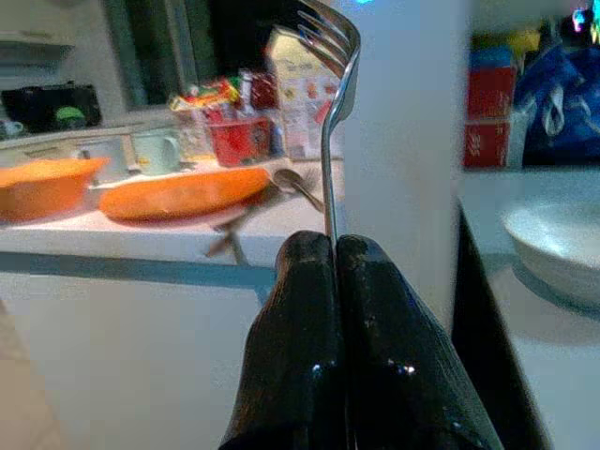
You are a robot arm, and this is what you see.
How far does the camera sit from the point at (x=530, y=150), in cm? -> Its depth is about 82.0 cm.
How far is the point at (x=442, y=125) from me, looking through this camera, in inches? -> The camera is 10.7 in from the point at (x=442, y=125).
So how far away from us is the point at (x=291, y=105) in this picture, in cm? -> Roughly 65.3 cm.
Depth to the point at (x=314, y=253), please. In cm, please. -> Somewhere near 8.4 cm.
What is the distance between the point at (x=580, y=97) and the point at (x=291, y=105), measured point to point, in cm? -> It comes to 61.3 cm.
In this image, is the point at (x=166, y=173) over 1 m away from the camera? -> nope
